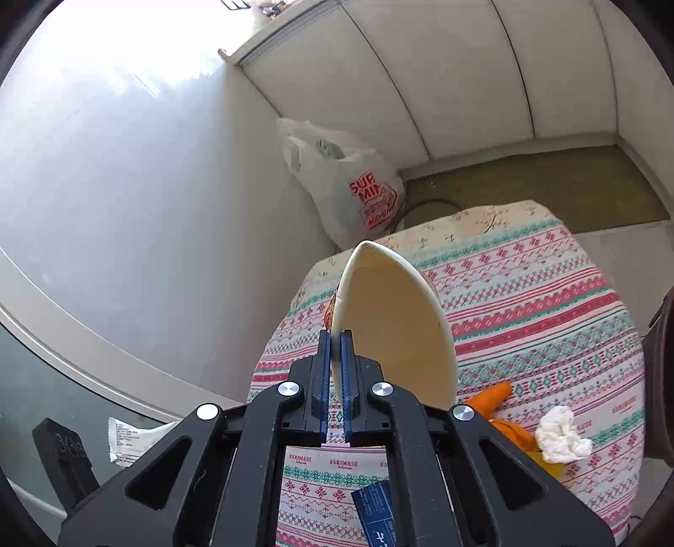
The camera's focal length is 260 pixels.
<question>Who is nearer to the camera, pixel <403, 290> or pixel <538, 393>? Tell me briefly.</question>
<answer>It's pixel <403, 290>.</answer>
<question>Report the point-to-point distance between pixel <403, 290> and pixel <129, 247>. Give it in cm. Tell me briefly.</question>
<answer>Estimated: 51.0 centimetres.</answer>
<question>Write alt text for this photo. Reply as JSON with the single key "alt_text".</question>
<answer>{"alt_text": "A black two-jaw gripper holding a cream item over a patterned cloth, with a plastic bag behind it"}</answer>
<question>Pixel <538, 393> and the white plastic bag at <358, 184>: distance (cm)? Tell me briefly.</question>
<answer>My estimate is 71.0 centimetres.</answer>
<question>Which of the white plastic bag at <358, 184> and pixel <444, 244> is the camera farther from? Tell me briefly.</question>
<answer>The white plastic bag at <358, 184> lies farther out.</answer>
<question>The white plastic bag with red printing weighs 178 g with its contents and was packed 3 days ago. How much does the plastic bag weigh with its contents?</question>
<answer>178 g</answer>
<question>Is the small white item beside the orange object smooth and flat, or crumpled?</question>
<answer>It is crumpled into a loose ball.</answer>
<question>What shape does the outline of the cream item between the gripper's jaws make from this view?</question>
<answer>A tall oval, narrower at the top</answer>
